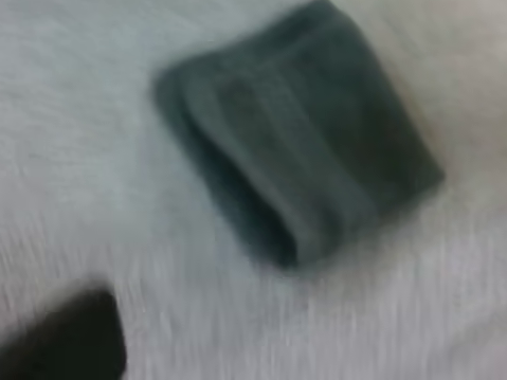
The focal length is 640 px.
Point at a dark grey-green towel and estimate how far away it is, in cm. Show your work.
Position in the image: (296, 107)
Edge pixels: (247, 38), (359, 233)
Apparent size = sqrt((359 - 247)^2 + (233 - 38)^2) = 225 px
Physical size ≈ 13.9 cm
Depth = focal length * physical size / apparent size = 640 * 13.9 / 225 = 39.5 cm
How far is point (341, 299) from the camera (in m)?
0.371
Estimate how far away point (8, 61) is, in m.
0.317
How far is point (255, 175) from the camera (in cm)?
36.8
